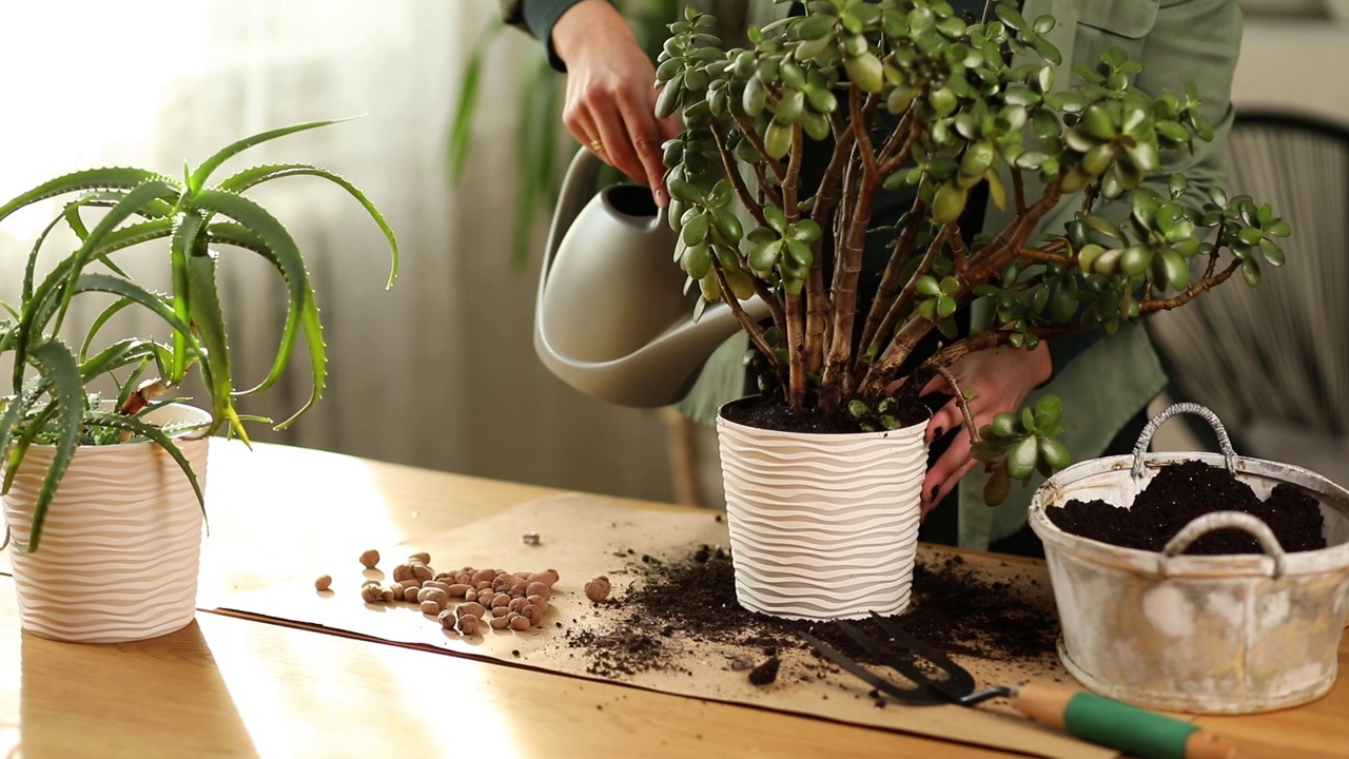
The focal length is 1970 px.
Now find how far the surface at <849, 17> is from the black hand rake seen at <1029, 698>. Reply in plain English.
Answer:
approx 1.4 ft
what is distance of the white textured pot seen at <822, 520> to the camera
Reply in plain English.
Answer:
4.3 ft, roughly.
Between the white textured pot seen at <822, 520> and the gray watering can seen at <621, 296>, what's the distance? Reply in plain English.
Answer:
approx 0.9 ft
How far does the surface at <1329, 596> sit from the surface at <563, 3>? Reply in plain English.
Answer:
They're about 2.6 ft apart.
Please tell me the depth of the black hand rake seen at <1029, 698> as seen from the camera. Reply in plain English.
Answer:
Somewhere near 3.9 ft.
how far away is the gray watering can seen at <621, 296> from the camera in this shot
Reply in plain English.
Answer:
Looks like 4.9 ft.
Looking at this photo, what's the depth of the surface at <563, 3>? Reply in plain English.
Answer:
5.4 ft, roughly.
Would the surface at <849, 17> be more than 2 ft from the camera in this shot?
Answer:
yes
